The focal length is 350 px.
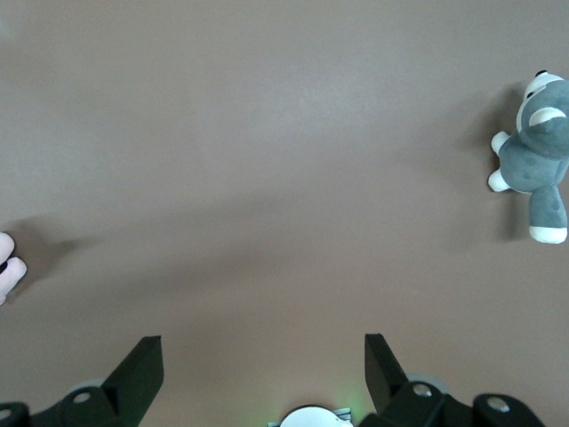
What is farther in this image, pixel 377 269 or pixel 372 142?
pixel 377 269

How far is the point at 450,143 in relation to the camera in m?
0.645

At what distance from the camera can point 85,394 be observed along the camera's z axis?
104mm

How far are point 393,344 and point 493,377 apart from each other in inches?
9.66

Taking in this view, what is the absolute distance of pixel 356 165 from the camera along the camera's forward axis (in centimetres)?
64.8

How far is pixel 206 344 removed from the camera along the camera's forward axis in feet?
2.331

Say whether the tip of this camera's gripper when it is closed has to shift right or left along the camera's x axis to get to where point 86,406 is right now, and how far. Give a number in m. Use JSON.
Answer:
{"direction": "left", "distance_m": 0.047}

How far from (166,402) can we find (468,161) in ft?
2.602

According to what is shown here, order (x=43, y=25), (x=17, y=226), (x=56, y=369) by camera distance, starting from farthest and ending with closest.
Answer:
(x=56, y=369)
(x=17, y=226)
(x=43, y=25)

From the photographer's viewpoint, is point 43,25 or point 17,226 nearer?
point 43,25

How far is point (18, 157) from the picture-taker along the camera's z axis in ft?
2.041

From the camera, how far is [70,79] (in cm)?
60.0

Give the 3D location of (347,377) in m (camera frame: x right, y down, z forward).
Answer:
(0.130, 0.350, 0.737)

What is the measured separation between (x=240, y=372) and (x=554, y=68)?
84.6cm

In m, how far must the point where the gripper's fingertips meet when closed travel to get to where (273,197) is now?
0.500

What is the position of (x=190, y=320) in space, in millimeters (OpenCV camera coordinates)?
(-195, 215, 698)

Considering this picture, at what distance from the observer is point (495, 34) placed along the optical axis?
60.8 cm

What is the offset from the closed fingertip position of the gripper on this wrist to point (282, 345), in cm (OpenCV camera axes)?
(0.2, 21.3, 55.3)

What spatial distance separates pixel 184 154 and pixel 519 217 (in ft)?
2.176

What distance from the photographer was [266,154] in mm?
638

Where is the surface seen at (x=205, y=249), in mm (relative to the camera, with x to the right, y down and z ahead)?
(-157, 67, 670)

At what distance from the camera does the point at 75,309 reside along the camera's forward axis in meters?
0.684

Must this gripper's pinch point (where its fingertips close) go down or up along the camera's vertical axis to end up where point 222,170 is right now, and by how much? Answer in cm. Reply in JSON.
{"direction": "up", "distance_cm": 14.3}

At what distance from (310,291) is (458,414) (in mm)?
601

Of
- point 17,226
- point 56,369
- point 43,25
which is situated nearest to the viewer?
point 43,25

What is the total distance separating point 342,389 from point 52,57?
2.798ft

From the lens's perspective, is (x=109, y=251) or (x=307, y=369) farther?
(x=307, y=369)
